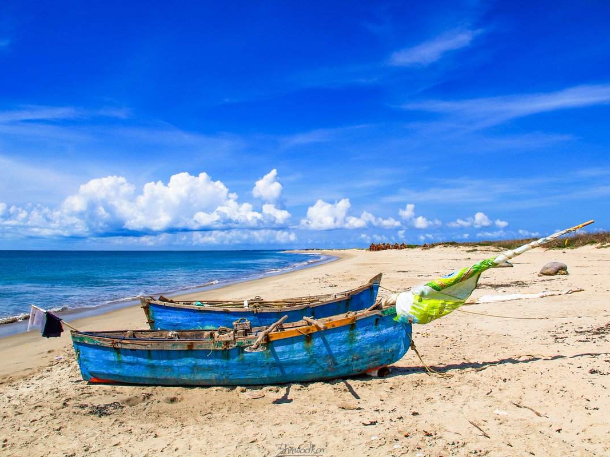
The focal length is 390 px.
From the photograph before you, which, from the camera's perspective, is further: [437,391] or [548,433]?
[437,391]

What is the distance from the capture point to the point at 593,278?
15.7 meters

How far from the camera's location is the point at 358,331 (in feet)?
21.9

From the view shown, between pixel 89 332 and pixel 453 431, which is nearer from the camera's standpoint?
pixel 453 431

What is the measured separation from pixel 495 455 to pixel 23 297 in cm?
2399

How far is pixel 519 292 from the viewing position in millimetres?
13920

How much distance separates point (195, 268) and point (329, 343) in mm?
43609

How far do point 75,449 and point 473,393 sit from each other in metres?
5.58

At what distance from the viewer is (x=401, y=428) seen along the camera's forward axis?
5.03 meters

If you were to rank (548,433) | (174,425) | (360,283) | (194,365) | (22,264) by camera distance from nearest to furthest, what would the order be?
(548,433), (174,425), (194,365), (360,283), (22,264)

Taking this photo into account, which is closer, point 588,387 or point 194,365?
point 588,387

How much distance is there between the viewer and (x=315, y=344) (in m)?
6.61

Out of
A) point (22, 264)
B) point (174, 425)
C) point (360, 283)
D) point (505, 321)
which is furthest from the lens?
point (22, 264)

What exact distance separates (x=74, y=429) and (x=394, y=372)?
205 inches

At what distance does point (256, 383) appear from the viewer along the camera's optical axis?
22.0 ft

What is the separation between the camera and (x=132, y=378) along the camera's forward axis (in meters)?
6.94

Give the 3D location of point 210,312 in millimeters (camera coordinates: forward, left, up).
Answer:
(9597, 2348, -2080)

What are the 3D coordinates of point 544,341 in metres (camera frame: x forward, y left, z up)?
(7.93, -4.84, -2.29)

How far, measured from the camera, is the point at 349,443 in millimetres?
4758

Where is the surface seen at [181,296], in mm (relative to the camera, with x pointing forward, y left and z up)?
(20144, 6416, -3539)

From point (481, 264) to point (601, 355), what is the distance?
2.51 metres

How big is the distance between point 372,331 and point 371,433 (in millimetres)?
1991

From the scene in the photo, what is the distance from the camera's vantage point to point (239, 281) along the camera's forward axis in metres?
29.0
